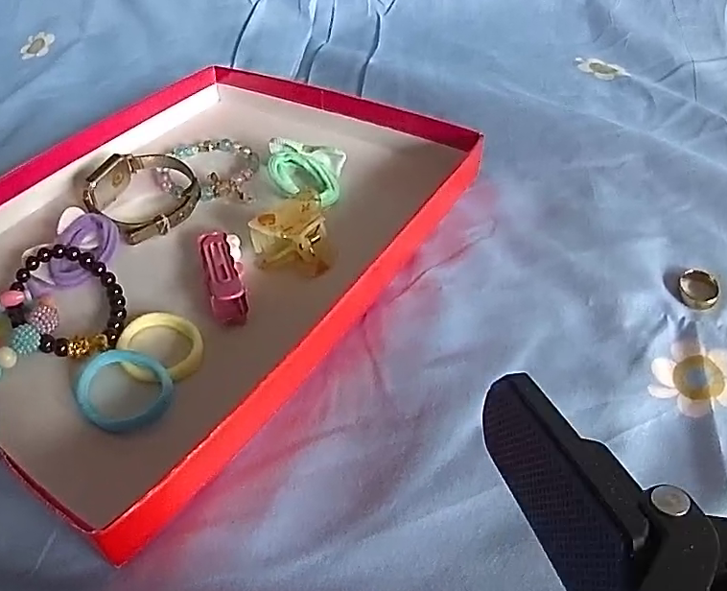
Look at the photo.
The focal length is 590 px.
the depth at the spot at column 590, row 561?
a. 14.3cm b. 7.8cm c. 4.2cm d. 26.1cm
b
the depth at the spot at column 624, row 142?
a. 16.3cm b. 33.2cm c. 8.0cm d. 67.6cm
b
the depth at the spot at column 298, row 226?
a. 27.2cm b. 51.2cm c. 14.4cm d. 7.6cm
a
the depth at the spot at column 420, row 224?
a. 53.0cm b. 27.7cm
b
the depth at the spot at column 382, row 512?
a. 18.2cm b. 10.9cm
a
